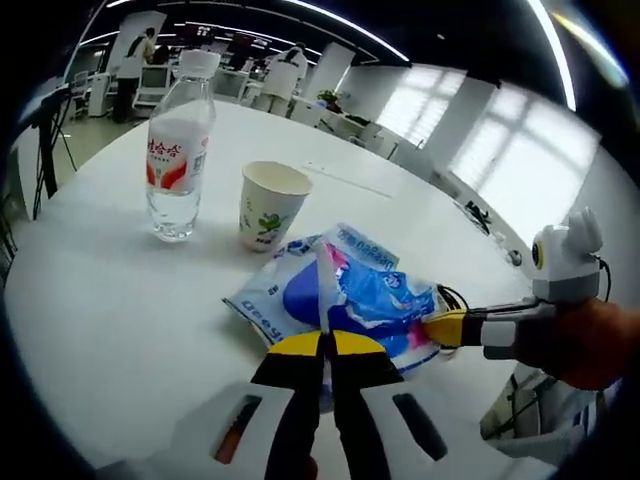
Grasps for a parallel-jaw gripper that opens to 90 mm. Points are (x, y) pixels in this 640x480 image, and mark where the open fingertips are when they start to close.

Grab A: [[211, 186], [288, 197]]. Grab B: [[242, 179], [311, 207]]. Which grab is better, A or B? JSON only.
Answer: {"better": "B", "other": "finger_hits_object"}

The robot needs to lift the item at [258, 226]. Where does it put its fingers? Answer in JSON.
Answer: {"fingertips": [[230, 187], [309, 213]]}

